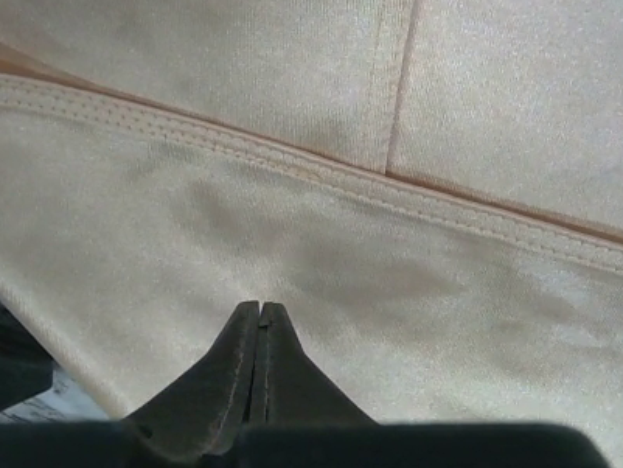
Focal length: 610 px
Q1. What's farther from the viewpoint: pixel x=73, y=241 or pixel x=333, y=33?
A1. That would be pixel x=73, y=241.

Q2. How far apart, point to point, are pixel x=73, y=241 and pixel x=553, y=289? Use m. Round it.
A2. It's about 0.12 m.

Q3. What's the depth of pixel x=414, y=151 in this frame? Use m. Round it.
A3. 0.15 m or so.

Q4. Pixel x=553, y=289 — depth? Use m. Round it.
A4. Close to 0.16 m.

Q5. What distance is pixel x=443, y=279 from the camera at? Use m. Round it.
A5. Depth: 0.16 m.

